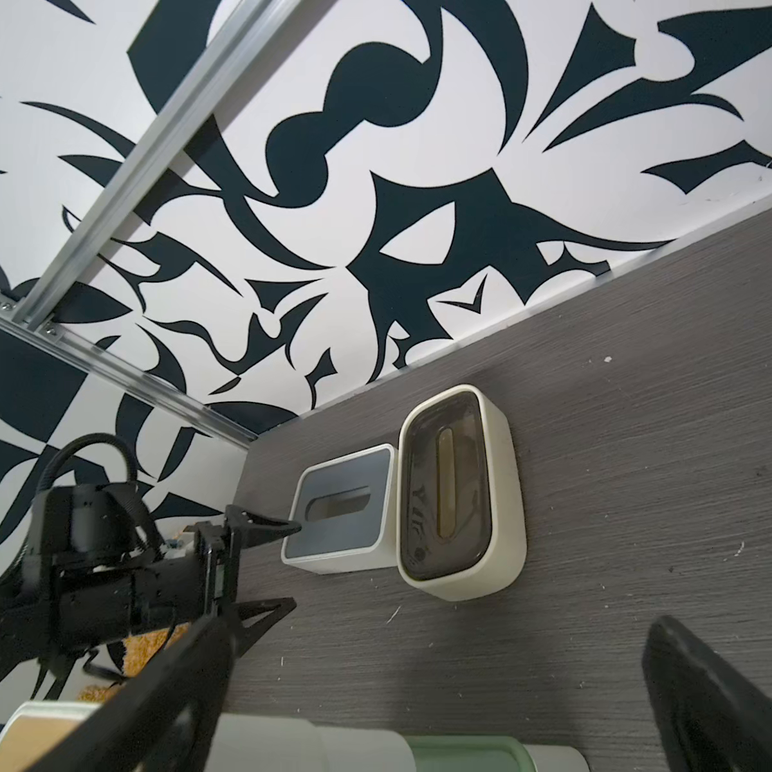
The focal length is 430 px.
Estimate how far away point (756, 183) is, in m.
0.469
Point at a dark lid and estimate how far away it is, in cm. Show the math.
Position in the image: (446, 491)
Opposite edges: (442, 400), (446, 575)
Apparent span = √((446 − 442)² + (575 − 400)²) = 175 px
Physical span ≈ 18.1 cm
Depth = focal length × physical span ÷ apparent span = 430 × 18.1 ÷ 175 = 44.5 cm
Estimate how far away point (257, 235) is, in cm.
55.1
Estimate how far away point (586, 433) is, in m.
0.451
